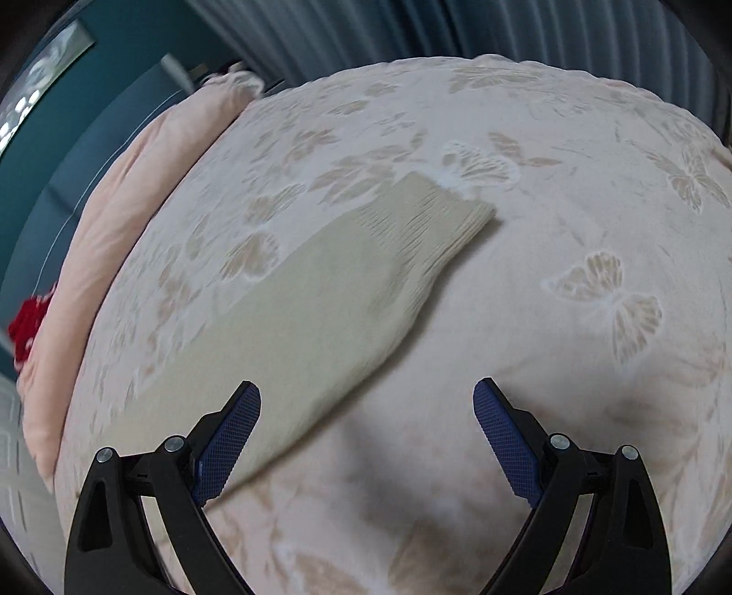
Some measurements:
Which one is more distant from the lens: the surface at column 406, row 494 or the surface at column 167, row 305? The surface at column 167, row 305
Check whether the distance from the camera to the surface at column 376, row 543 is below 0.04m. No
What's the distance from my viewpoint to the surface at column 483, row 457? 0.102m
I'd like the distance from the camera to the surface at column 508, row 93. 0.234m
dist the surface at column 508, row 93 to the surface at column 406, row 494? 0.392m
